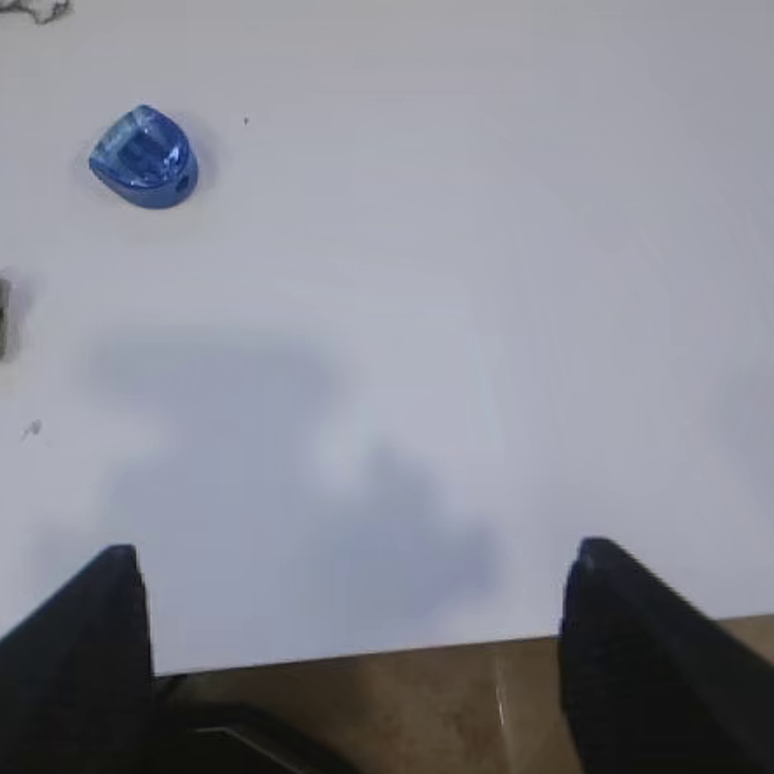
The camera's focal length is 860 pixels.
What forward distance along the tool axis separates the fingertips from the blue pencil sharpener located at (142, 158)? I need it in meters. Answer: approx. 0.261m
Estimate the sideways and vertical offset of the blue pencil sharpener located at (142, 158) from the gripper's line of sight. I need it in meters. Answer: left: 0.080m and up: 0.013m
